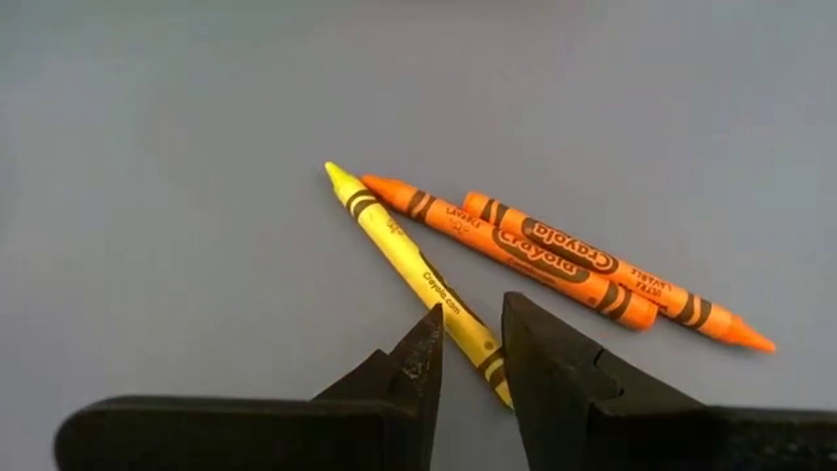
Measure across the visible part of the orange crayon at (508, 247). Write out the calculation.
Actual size ≈ 8.9 cm
Opposite edges: (365, 176), (653, 320)
Apparent size = √((653 − 365)² + (320 − 176)²) = 322 px
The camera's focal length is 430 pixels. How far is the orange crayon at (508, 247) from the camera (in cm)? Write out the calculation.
Distance from the camera = focal length × actual size / apparent size = 430 × 8.9 / 322 = 11.9 cm
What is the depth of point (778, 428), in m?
0.034
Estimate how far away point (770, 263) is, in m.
0.124
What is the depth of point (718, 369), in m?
0.107
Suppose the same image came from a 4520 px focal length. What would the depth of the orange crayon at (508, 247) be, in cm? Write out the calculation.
Distance from the camera = focal length × actual size / apparent size = 4520 × 8.9 / 322 = 124.9 cm
